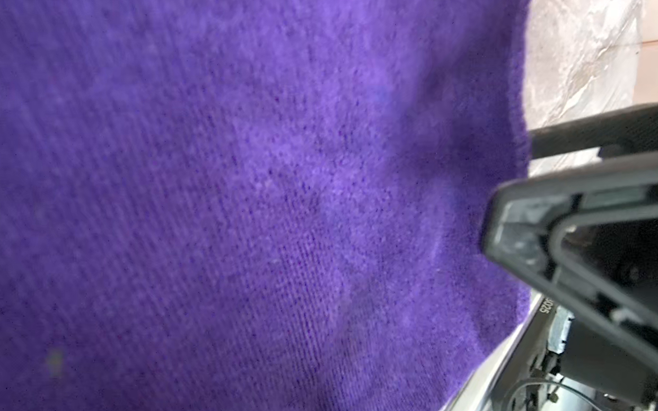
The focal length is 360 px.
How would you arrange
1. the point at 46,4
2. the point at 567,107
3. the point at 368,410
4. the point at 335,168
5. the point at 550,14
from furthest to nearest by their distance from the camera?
the point at 567,107, the point at 550,14, the point at 368,410, the point at 335,168, the point at 46,4

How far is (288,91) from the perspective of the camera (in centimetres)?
6.9

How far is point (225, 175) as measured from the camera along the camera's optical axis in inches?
2.62

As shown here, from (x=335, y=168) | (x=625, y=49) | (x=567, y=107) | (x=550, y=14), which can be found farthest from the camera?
(x=625, y=49)

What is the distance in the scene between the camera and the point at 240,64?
0.206 ft

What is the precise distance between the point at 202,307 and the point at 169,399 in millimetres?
18

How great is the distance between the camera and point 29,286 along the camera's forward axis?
0.172ft

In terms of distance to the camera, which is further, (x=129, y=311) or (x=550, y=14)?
(x=550, y=14)

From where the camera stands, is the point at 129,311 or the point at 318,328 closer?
the point at 129,311

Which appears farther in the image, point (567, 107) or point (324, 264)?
point (567, 107)

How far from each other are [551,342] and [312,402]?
0.778 feet

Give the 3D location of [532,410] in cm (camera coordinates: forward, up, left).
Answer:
(23.9, -13.4, -14.1)

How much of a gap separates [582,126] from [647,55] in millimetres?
435

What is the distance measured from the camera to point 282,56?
6.7cm

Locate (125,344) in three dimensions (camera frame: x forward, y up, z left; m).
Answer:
(0.062, -0.024, 0.037)

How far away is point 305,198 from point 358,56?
30 millimetres

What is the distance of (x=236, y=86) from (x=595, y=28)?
28.6 cm

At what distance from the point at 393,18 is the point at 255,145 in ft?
0.14

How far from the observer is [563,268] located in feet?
0.27

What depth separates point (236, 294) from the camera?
2.97 inches

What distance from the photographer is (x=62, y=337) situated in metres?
0.06

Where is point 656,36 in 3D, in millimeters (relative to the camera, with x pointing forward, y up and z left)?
(420, 172, -362)

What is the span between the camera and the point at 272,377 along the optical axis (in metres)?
0.08
